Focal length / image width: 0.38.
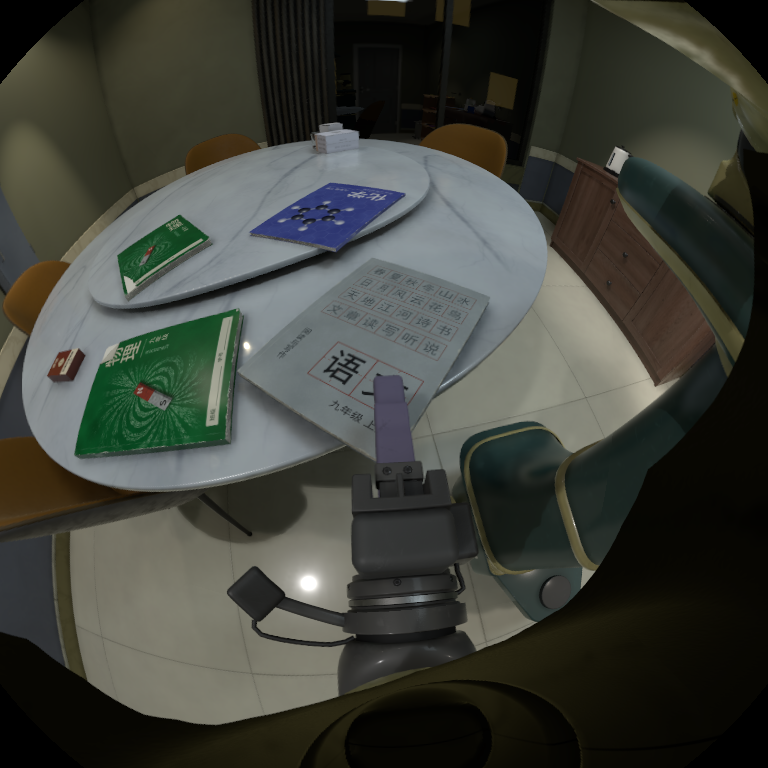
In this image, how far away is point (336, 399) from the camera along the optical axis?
10.27 inches

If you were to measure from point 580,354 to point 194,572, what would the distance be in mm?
2018

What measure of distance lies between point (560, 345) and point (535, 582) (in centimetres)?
118.6

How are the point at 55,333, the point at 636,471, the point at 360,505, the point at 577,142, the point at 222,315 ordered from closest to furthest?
the point at 360,505 → the point at 636,471 → the point at 222,315 → the point at 55,333 → the point at 577,142

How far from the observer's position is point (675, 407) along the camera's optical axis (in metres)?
0.190

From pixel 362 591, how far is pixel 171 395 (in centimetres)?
29.4

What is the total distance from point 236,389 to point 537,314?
1.611 metres

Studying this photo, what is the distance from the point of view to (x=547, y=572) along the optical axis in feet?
1.954

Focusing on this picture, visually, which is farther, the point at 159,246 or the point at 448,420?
the point at 448,420

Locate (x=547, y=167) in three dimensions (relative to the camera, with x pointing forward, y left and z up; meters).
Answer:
(1.925, -1.536, 2.034)

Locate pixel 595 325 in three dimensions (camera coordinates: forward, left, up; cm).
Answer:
(145.8, -130.2, 36.0)

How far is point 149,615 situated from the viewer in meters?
0.617

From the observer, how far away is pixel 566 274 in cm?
173.2

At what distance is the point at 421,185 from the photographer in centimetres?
56.1

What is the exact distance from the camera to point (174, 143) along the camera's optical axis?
1228 mm

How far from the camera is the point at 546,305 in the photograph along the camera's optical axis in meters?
1.521

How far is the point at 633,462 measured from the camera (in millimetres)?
245

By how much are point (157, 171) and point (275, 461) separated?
2.607m

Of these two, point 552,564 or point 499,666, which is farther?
point 552,564

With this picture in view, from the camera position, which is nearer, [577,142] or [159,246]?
[159,246]

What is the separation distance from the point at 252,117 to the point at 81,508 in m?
2.352

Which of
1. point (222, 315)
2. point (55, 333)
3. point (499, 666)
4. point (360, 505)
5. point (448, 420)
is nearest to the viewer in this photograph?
point (499, 666)

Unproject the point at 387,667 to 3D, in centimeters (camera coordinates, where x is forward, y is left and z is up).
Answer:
(8.9, -0.2, -12.9)
